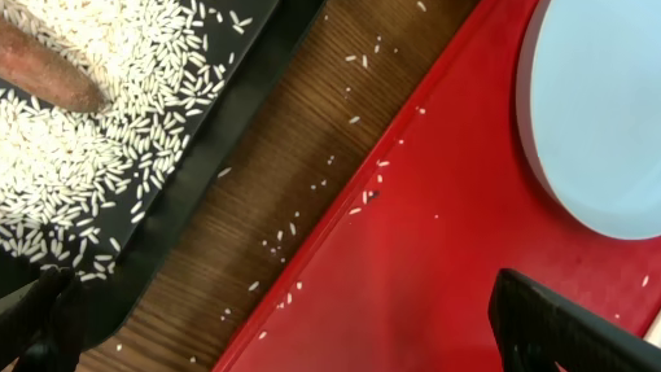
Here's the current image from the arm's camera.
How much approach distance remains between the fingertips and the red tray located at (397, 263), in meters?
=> Close to 0.105 m.
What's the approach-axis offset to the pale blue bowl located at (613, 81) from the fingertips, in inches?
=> The pale blue bowl located at (613, 81) is 6.7 in ahead.
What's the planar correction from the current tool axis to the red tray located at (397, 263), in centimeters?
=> The sideways and vertical offset from the gripper's axis to the red tray located at (397, 263) is 5.9 cm to the right and 8.7 cm down.
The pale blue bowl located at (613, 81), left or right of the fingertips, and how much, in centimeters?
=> Roughly 19.5 cm to the right.
